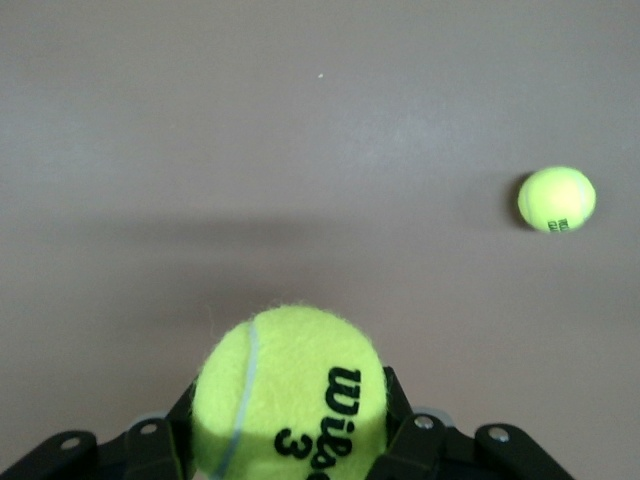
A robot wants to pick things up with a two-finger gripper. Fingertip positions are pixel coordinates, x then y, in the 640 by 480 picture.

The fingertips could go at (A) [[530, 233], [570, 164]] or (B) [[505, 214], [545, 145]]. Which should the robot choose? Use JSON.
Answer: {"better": "A", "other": "slips"}

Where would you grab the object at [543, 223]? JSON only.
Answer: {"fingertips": [[543, 241], [557, 157]]}

